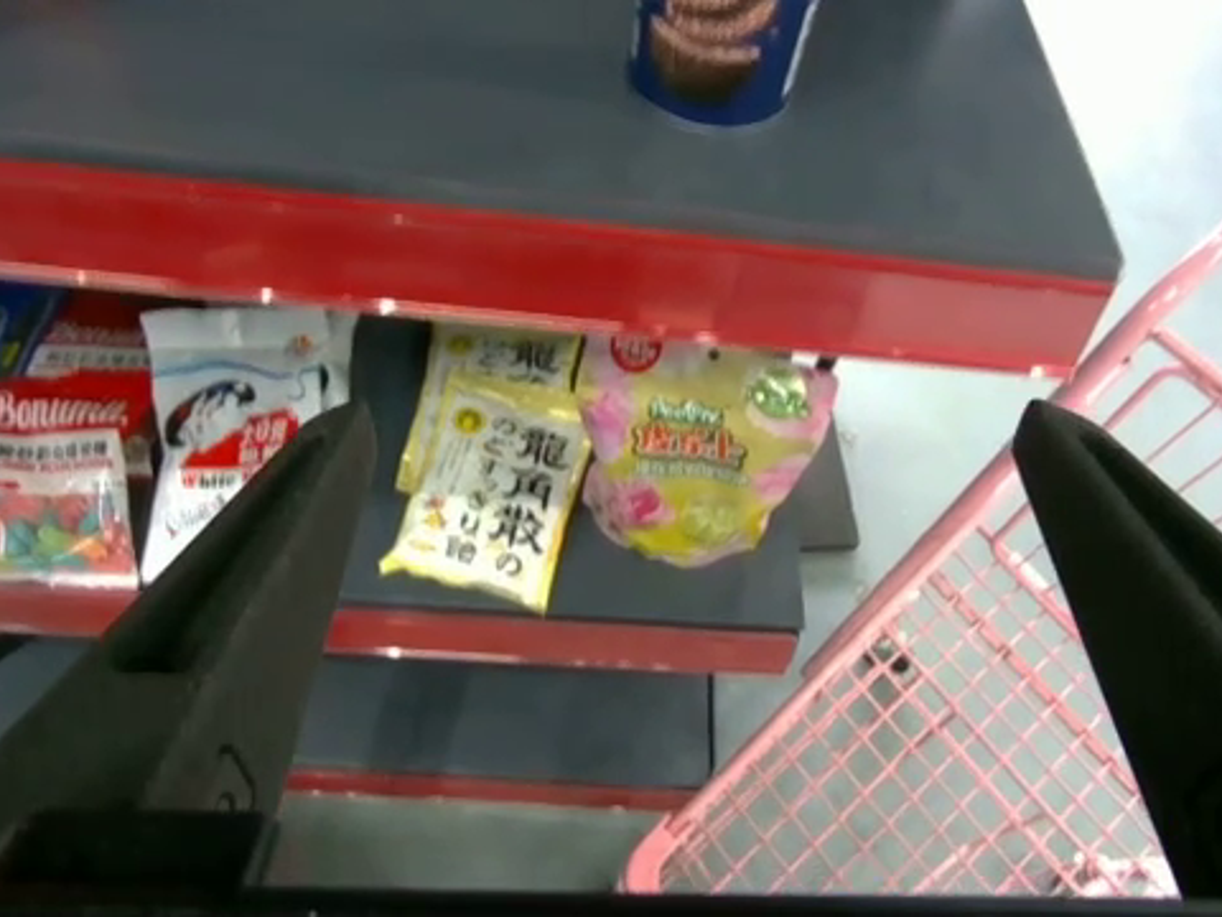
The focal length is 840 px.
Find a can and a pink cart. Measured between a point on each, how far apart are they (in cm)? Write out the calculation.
Can: at (716, 52), depth ≈ 28.6 cm
Pink cart: at (930, 780), depth ≈ 107.9 cm
Gap in the image plane ≈ 65.9 cm
Depth gap = 107.9 - 28.6 = 79.3 cm
Straight-line distance = sqrt(gap in the image plane^2 + depth gap^2) = sqrt(65.9^2 + 79.3^2) = 103.1 cm
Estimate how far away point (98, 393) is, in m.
0.655
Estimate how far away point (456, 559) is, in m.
0.641
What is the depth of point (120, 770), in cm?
6.7
